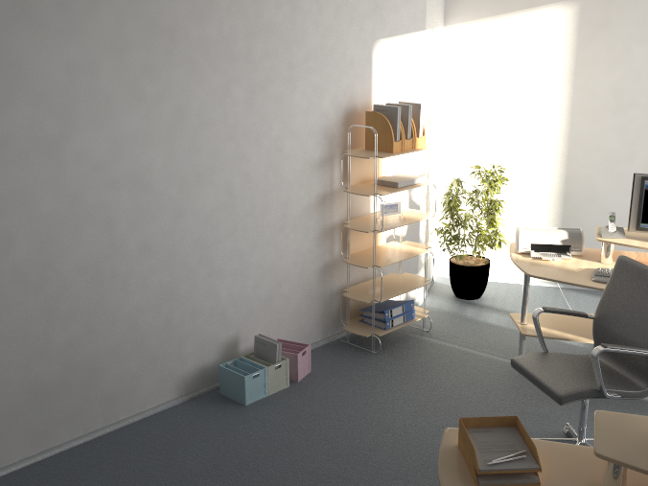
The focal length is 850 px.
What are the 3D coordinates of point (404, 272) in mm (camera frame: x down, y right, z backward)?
(233, 625, -6639)

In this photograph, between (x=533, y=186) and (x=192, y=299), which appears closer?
(x=192, y=299)

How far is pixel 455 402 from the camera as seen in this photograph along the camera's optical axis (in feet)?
17.0

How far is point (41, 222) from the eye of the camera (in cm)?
432

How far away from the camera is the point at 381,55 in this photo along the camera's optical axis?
5962 mm

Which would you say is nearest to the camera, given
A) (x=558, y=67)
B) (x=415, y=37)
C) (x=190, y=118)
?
(x=190, y=118)

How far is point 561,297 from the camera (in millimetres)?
7004

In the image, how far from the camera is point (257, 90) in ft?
17.1

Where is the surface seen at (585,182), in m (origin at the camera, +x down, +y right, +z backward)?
(-0.49, 2.14, -6.99)

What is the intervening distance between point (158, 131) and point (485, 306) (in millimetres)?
3239

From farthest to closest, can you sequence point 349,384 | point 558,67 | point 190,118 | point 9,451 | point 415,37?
point 558,67 → point 415,37 → point 349,384 → point 190,118 → point 9,451

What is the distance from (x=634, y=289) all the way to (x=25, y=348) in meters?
3.16

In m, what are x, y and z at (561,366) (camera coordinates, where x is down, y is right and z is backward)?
(0.64, 1.22, -4.38)

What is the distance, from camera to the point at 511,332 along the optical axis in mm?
6280

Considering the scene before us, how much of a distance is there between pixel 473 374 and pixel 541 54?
2785 millimetres

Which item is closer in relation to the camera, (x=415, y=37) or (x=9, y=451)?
(x=9, y=451)

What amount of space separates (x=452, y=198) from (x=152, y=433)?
3128 millimetres

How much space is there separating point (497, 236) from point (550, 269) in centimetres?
200

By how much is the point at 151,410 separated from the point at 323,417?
3.36ft

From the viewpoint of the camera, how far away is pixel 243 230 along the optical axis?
5335 millimetres

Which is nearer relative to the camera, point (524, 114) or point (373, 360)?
point (373, 360)

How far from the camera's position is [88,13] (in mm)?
4296

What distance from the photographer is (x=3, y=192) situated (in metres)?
4.14
